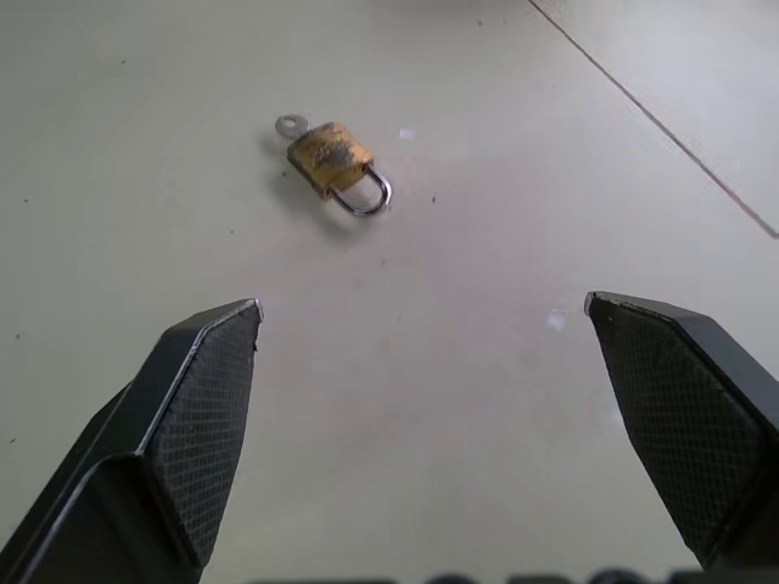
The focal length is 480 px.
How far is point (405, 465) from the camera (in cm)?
13.0
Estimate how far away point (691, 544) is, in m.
0.069
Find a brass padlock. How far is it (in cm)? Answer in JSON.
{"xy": [325, 152], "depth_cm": 18.2}
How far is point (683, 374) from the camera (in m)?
0.070
